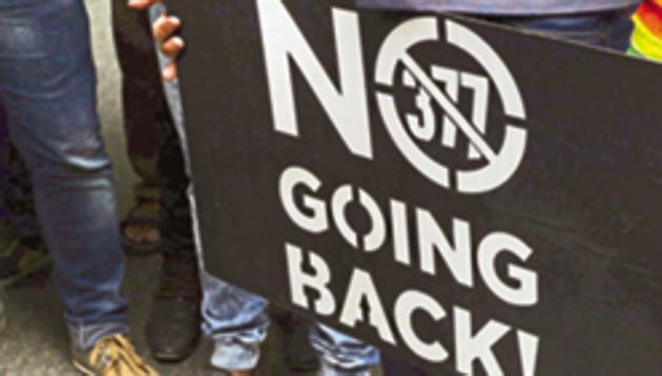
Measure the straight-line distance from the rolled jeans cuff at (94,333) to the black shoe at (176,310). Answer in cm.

Around 21 cm, point to point.

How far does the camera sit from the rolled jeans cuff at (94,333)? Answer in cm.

Approximately 424 cm.

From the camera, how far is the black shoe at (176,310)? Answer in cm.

436 cm.

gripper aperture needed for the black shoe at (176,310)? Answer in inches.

It measures about 4 in.

